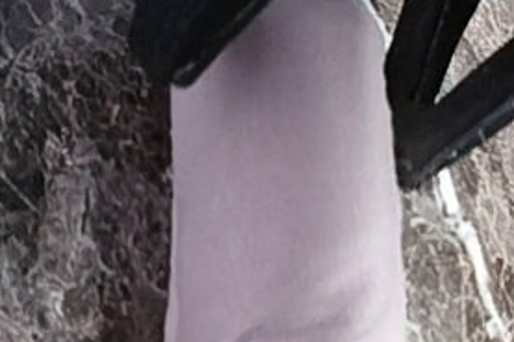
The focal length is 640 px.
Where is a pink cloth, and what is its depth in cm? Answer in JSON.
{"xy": [288, 283], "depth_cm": 8.9}
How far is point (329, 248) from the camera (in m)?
0.091
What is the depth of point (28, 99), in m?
0.117
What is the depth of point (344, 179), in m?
0.095
